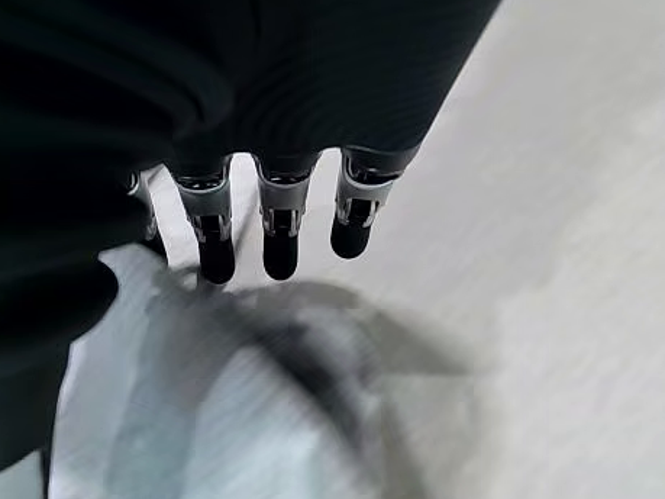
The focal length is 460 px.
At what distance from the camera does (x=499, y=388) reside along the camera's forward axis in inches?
7.71

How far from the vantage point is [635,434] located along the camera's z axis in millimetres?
181

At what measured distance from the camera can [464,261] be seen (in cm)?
23.3

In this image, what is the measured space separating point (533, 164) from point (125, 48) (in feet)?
0.809

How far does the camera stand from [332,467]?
0.150 metres

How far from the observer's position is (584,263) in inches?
8.85

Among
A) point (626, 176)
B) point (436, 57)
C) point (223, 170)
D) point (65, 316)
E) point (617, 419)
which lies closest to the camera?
point (65, 316)

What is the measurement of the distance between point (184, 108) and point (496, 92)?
0.269m

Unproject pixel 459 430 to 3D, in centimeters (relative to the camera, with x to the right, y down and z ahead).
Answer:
(5.1, 7.3, 18.7)

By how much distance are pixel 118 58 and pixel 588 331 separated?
21.1 centimetres

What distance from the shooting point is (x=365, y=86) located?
82mm

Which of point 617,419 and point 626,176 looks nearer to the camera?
point 617,419

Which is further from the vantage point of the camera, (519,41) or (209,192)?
(519,41)

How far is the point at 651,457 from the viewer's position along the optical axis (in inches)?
6.92

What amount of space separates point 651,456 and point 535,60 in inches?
8.83

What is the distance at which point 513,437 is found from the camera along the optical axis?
0.184 m

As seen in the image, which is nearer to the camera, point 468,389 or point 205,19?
point 205,19

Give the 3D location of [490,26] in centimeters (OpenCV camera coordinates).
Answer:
(9.7, -13.9, 33.0)

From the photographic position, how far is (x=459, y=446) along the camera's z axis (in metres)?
0.183

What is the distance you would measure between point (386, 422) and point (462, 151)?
0.157 m

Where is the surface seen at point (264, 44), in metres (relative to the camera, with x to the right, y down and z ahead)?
(-0.010, -0.028, 0.066)

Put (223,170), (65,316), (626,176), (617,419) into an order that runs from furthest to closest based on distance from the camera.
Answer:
(626,176)
(617,419)
(223,170)
(65,316)

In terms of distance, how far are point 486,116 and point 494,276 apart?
0.345 feet
